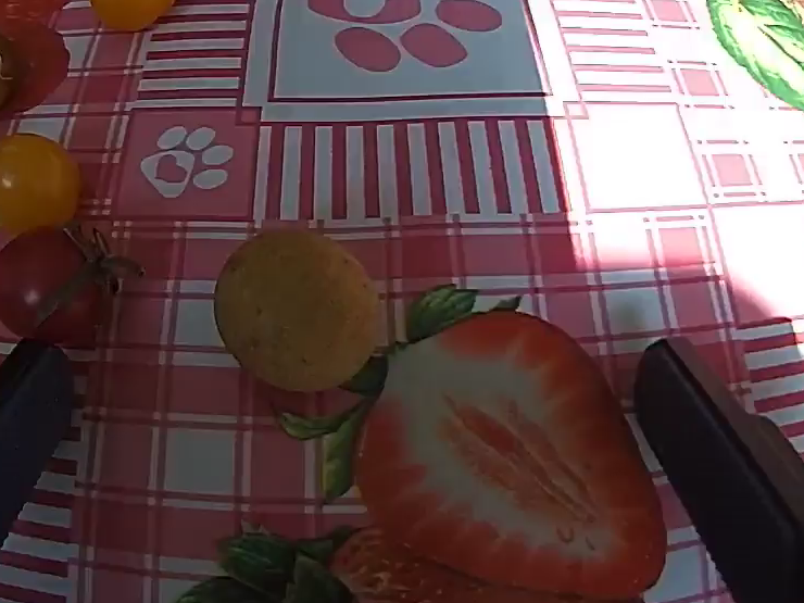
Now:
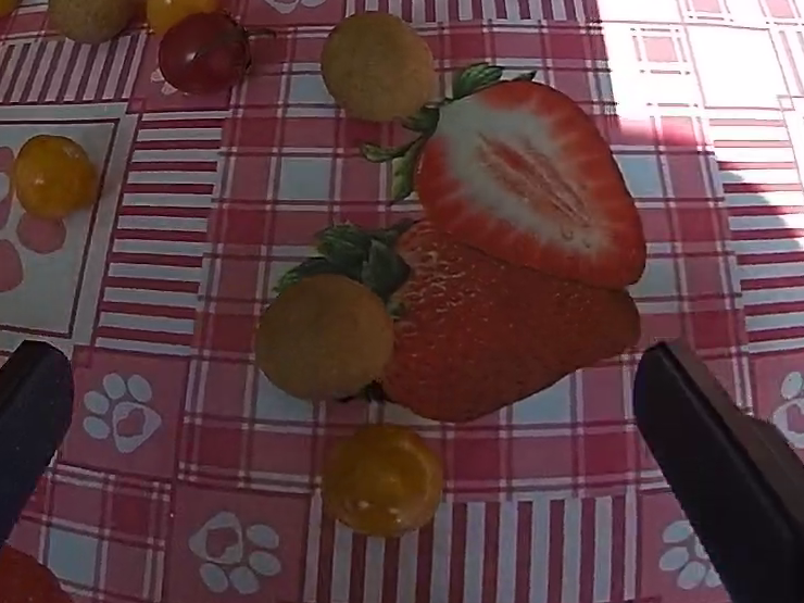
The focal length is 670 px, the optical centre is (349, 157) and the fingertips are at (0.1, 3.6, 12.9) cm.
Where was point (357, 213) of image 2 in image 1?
[276, 515]
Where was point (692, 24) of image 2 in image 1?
[719, 205]
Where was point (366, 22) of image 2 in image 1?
[279, 247]
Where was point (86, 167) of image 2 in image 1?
out of view
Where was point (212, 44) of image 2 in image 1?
[61, 283]
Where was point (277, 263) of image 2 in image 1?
[167, 581]
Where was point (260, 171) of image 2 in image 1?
[138, 446]
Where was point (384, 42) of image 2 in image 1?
[302, 294]
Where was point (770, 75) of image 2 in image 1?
out of view
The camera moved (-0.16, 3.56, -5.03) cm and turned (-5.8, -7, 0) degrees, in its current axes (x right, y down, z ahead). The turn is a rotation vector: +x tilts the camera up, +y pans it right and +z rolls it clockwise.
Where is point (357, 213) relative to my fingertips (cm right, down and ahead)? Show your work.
Match in image 1: (276, 515)
Lens distortion: too large to triangulate
Estimated depth ≈ 15.4 cm
Right of the camera = (x - centre x) × depth / focal length = (357 - 349) × 15.4 / 670 = 0.2 cm
Down from the camera = (y - centre y) × depth / focal length = (213 - 157) × 15.4 / 670 = 1.3 cm
Offset = (right, down, depth) - fingertips = (0.2, 1.3, 15.4) - (0.1, 3.6, 12.9) = (0.1, -2.3, 2.5) cm
Would the fingertips close on that exact spot? no
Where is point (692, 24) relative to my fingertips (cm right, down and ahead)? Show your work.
Match in image 1: (719, 205)
Lens distortion: large, but it has little effect on this depth
Without the rotation = (719, 205) rotated by (5.8, 7, 0) degrees = (833, 138)
Parallax in x = 833 - 692 = 141 px
Pixels from centre = 833 - 349 = 484 px
Depth = (focal length × move right - pixels from centre × move ahead) / parallax = (670 × (-0.16) - 484 × (-5.03)) / 141 = (-107.2 - (-2434.52)) / 141 = 2327.32 / 141 = 16.5 cm
Right of the camera ≈ 9.5 cm
Down from the camera ≈ -3.7 cm
Offset = (right, down, depth) - fingertips = (9.5, -3.7, 16.5) - (0.1, 3.6, 12.9) = (9.4, -7.3, 3.6) cm
Would the fingertips close on that exact spot? no
